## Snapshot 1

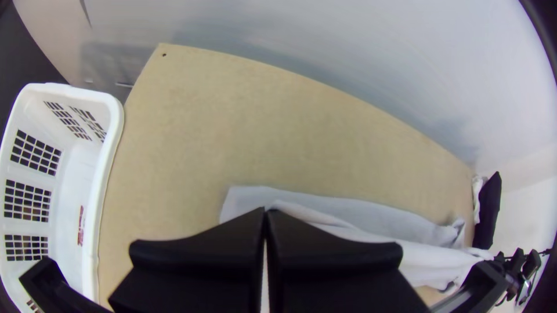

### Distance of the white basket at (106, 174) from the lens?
20.3 centimetres

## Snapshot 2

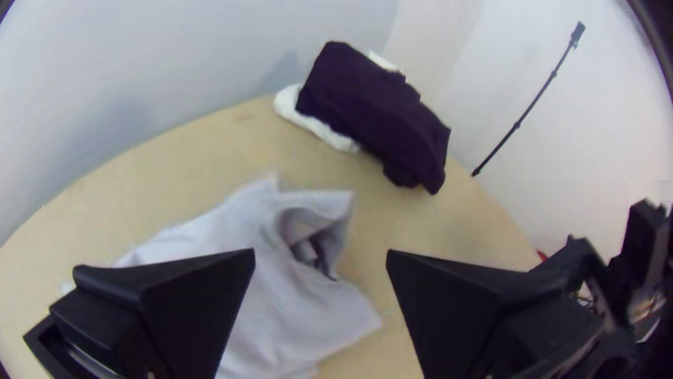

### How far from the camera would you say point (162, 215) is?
25.0 centimetres

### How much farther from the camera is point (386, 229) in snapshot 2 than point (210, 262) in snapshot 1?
27.0 centimetres

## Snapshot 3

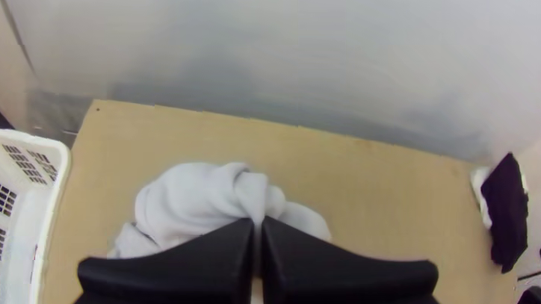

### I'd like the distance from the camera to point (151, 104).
66.7 centimetres

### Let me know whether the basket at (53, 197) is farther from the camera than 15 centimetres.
yes

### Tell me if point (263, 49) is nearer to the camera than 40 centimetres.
no

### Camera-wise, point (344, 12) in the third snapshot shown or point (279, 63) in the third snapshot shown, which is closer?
point (344, 12) in the third snapshot shown

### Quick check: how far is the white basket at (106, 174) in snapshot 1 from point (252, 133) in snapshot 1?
21.0 centimetres

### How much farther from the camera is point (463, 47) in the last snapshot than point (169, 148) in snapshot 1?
18.5 centimetres

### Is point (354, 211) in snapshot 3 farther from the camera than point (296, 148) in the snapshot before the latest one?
yes

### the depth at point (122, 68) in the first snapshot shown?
51.9 centimetres

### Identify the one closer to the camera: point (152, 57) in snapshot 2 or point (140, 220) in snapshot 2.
point (140, 220) in snapshot 2

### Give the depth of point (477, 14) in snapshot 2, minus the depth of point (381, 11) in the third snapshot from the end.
71.9 centimetres

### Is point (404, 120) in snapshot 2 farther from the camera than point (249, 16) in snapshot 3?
no

